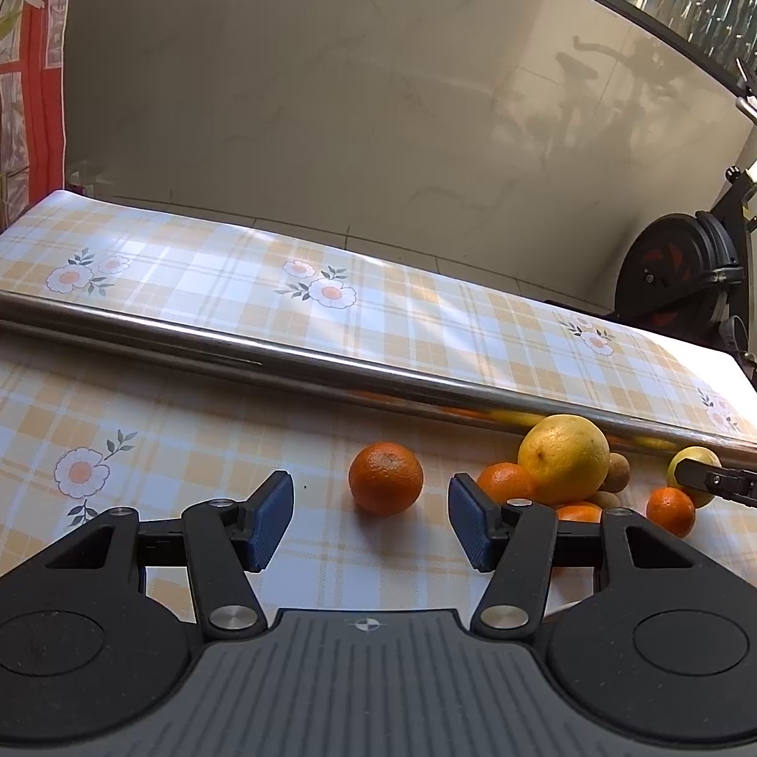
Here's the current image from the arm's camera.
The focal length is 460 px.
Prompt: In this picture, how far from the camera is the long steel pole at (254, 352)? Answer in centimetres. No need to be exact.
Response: Close to 26 cm.

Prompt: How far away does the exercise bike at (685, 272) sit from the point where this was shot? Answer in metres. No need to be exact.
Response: Estimated at 1.03 m.

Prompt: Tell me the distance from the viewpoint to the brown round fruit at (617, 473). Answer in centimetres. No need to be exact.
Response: It's 28 cm away.

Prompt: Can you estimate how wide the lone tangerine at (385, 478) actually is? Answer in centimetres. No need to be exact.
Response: I'd put it at 4 cm.

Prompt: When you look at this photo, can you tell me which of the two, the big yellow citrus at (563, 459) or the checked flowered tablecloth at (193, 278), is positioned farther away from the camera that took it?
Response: The checked flowered tablecloth.

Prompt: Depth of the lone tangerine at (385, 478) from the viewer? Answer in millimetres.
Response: About 221 mm.

